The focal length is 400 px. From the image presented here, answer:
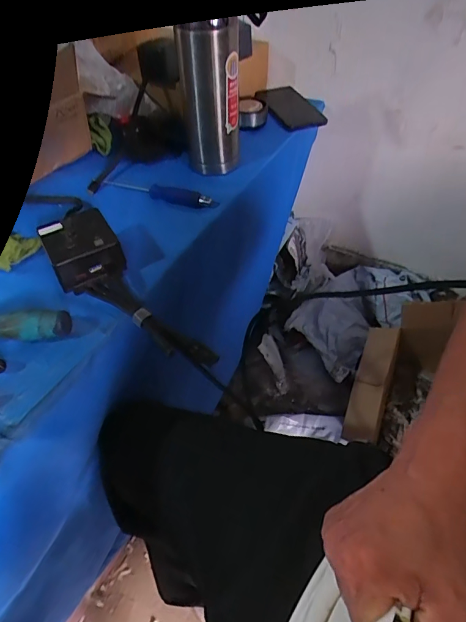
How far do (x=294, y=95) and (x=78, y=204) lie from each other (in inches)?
19.04

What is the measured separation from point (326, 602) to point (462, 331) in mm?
218

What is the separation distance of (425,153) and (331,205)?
0.216 metres

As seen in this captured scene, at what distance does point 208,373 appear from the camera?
1.334 feet

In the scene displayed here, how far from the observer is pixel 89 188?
58.6 cm

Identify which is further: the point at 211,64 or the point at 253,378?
the point at 253,378

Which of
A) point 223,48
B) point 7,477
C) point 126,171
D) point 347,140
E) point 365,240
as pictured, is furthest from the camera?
point 365,240

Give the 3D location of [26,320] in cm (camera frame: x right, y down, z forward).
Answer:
(-19.8, 0.9, 38.6)

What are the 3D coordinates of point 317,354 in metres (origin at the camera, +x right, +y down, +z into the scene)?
(0.205, 0.107, 0.984)

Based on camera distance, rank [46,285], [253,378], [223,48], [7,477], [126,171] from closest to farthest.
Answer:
1. [7,477]
2. [46,285]
3. [223,48]
4. [126,171]
5. [253,378]

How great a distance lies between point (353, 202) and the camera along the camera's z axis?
0.884 meters

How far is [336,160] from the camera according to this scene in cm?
85.1

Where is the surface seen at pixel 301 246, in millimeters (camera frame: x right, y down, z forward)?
(161, -151, 942)

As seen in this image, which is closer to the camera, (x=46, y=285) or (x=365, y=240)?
(x=46, y=285)

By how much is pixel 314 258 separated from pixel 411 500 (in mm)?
757

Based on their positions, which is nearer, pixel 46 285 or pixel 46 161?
pixel 46 285

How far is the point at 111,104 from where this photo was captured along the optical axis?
65.8cm

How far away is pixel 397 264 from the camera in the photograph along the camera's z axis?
958mm

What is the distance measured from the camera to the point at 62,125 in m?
0.583

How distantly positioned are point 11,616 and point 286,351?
72.1 centimetres

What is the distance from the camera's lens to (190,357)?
0.402 meters

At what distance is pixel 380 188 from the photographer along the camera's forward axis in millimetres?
841

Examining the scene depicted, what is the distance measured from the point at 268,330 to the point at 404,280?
1.115 feet
